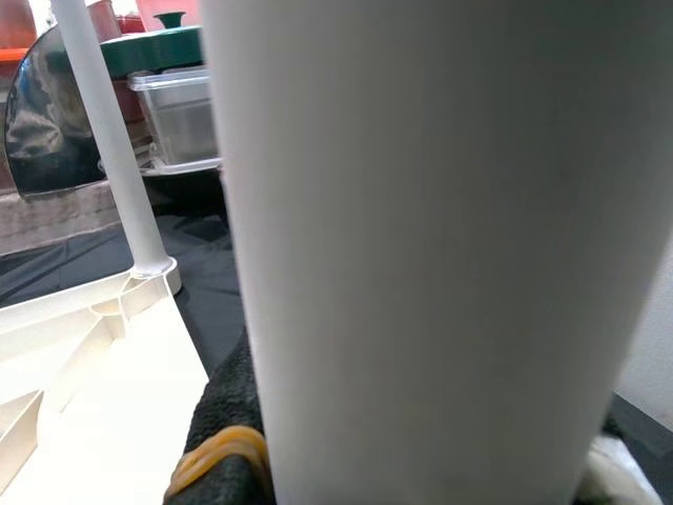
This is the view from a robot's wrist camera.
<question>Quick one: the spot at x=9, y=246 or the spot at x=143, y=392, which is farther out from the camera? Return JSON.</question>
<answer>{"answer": "spot at x=9, y=246"}</answer>
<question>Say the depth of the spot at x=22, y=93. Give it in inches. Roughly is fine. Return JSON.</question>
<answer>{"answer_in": 35}</answer>
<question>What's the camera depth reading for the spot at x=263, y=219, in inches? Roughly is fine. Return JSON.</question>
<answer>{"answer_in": 2}</answer>
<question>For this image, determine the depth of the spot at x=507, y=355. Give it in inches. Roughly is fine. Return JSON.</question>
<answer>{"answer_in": 2}</answer>
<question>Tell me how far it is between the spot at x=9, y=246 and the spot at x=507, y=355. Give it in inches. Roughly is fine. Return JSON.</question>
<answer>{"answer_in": 45}</answer>
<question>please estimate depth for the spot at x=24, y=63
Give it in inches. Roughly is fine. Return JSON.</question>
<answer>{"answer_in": 34}</answer>
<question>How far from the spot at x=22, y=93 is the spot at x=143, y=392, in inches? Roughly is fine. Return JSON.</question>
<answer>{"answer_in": 33}</answer>
